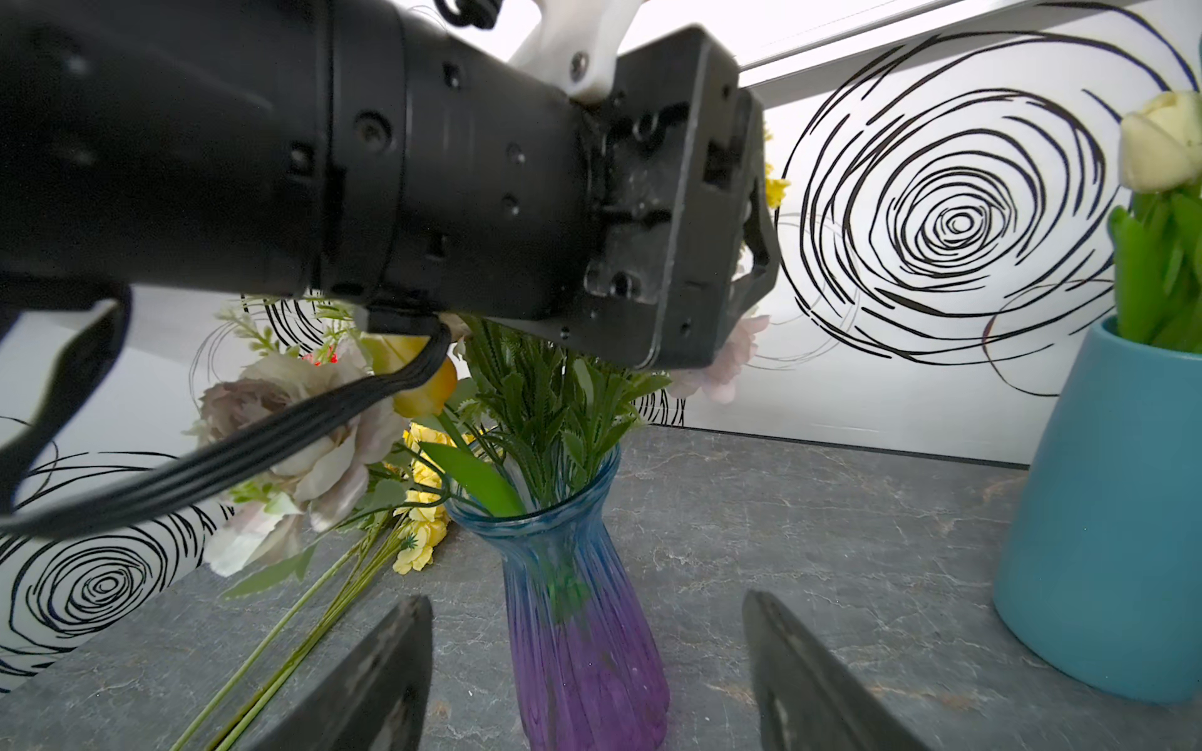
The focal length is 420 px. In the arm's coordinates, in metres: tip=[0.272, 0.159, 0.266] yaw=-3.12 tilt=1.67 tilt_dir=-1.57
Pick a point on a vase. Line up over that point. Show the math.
Vase: at (1070, 569)
Where the gripper would land: below the image
Error right in the image ≈ 0.276 m
Error up in the image ≈ 0.134 m
Image right, in the arm's axes = (cos(yaw), sin(yaw)) = (cos(-3.12), sin(-3.12)) = (-1.000, -0.022)
Image up, in the arm's axes = (-sin(yaw), cos(yaw)) = (0.022, -1.000)
Move = error right × image right + error up × image up = 0.276 × (-1.000, -0.022) + 0.134 × (0.022, -1.000) = (-0.273, -0.140) m
Goal = tip + move = (0.272, 0.159) + (-0.273, -0.140) = (-0.001, 0.019) m
Distance to move = √((-0.273)² + (-0.140)²) = 0.307 m
Lined up before moving (within 0.02 m)? 0.307 ≥ 0.02, so no
